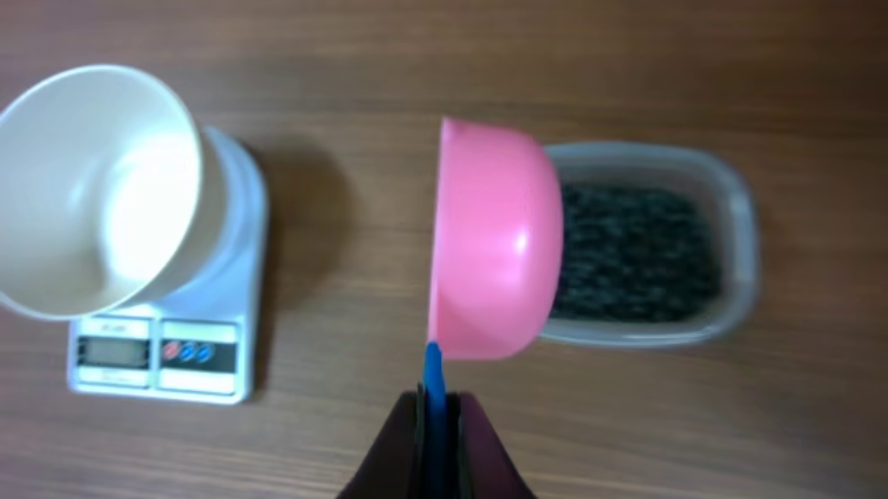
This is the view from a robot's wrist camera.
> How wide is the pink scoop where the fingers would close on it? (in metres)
0.032 meters
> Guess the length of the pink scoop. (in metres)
0.059 meters
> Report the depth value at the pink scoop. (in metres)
0.106 meters
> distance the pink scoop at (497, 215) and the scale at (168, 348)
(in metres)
0.340 meters
